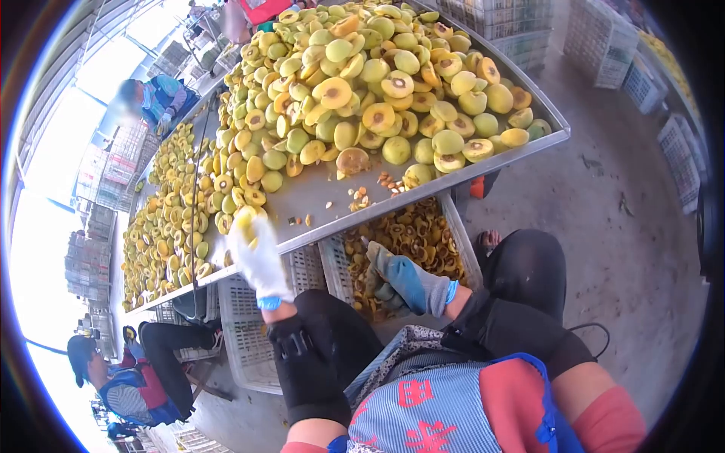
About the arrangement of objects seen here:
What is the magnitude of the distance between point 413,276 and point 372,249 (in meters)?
0.072

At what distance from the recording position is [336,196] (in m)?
0.493

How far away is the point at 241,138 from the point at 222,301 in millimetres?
574

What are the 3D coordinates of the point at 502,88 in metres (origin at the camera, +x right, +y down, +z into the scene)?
(0.297, -0.285, 0.364)

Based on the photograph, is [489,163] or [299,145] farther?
[299,145]

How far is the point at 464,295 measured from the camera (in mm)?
278

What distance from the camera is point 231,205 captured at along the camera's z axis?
0.581 metres

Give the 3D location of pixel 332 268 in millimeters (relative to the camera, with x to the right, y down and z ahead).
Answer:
(-76, 119, 600)

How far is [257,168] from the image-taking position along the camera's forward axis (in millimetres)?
526

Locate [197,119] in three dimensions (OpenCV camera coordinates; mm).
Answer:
(-975, -615, 1022)

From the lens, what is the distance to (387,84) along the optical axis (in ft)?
1.292

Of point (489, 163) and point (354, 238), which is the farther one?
point (354, 238)

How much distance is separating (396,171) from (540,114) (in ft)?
1.149

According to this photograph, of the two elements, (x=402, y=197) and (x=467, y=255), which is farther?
(x=467, y=255)

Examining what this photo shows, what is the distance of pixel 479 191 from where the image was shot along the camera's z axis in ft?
2.323

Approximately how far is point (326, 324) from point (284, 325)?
0.065 m

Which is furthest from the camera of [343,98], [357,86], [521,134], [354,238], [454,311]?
[354,238]

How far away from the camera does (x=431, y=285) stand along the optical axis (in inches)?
11.60

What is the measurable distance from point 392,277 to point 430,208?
1.361 feet

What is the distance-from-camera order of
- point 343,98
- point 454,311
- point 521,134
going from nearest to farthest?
point 454,311 < point 521,134 < point 343,98

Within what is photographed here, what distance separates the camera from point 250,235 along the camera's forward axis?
363mm

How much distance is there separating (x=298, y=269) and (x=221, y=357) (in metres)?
0.897

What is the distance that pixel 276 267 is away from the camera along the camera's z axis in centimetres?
32.3
